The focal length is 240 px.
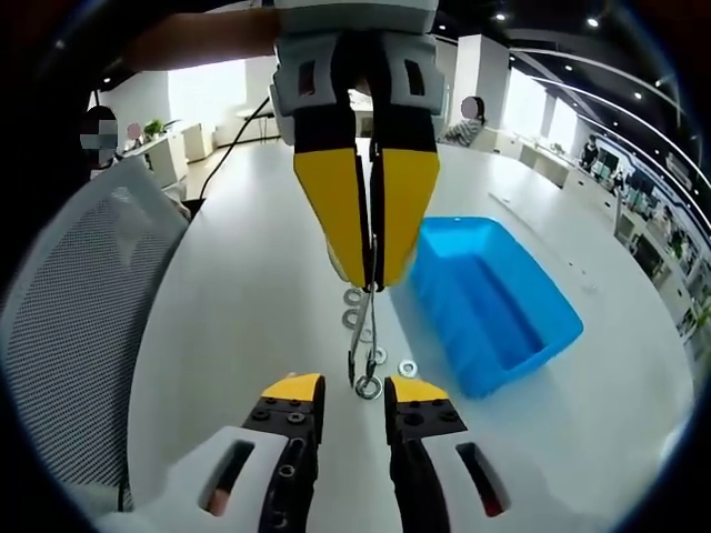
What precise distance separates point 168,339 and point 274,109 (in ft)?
0.68

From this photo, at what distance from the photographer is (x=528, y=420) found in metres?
0.12

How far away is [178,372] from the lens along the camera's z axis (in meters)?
0.14

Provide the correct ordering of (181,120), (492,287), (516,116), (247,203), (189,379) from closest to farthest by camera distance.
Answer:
(189,379)
(492,287)
(247,203)
(181,120)
(516,116)

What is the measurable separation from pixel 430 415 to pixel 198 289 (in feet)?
0.78

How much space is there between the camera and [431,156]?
0.07 m

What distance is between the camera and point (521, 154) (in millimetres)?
2134

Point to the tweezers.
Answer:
(361, 325)

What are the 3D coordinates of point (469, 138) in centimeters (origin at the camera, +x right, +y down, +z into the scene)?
(100.8, -119.9, 168.9)

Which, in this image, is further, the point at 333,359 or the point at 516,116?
the point at 516,116

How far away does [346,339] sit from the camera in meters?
0.18

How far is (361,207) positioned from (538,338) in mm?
220

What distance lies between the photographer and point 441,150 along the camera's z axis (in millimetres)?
684

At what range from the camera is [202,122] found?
2746 millimetres

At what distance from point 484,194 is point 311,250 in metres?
0.39

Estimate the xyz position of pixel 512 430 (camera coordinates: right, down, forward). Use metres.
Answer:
(0.119, 0.122, 0.119)

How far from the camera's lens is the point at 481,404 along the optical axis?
0.456 ft

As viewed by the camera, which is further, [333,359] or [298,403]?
[333,359]
